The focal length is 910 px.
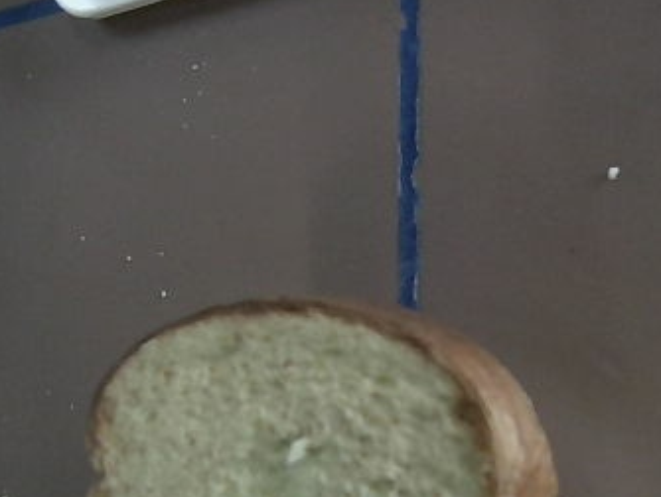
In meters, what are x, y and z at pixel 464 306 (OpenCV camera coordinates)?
(0.048, 0.021, 0.325)

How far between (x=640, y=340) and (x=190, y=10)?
0.251 metres

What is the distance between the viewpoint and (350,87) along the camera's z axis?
0.363 meters

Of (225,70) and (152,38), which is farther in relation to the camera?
(152,38)

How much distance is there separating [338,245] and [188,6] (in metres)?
0.140

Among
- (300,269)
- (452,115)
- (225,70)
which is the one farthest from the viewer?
(225,70)

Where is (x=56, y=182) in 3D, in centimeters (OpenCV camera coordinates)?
(-13.5, -3.3, 47.2)

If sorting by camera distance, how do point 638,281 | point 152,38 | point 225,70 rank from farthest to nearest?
point 152,38, point 225,70, point 638,281

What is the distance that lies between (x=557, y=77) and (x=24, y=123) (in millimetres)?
296

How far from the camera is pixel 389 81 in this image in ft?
1.152

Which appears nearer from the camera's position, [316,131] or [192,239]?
[316,131]

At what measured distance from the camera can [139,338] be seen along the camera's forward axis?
1.408 feet

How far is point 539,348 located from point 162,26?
0.236 m

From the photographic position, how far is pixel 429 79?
1.117 ft

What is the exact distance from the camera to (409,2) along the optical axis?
348 millimetres

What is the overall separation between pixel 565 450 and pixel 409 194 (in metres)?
0.110

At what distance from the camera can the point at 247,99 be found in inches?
15.59

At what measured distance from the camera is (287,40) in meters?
0.385

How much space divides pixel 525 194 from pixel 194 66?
0.176m

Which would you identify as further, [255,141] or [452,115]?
[255,141]

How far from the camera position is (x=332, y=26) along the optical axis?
1.216 ft

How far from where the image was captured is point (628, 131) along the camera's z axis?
0.291 metres

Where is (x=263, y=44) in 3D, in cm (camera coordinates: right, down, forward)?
(-2.8, -8.6, 39.3)
